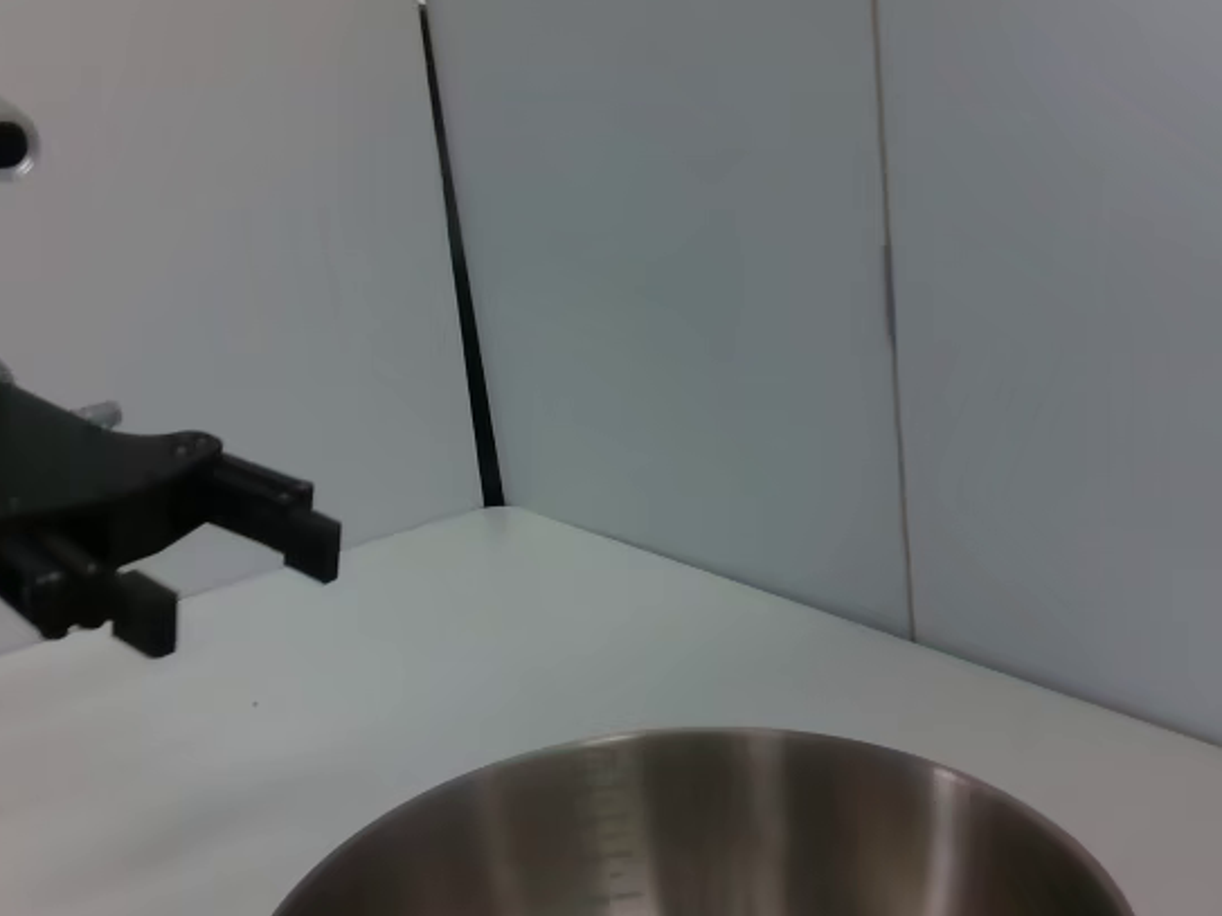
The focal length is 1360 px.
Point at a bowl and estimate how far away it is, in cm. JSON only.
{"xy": [705, 869], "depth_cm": 43.5}
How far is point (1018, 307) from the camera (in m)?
0.60
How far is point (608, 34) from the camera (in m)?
0.79
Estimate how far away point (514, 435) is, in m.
1.00
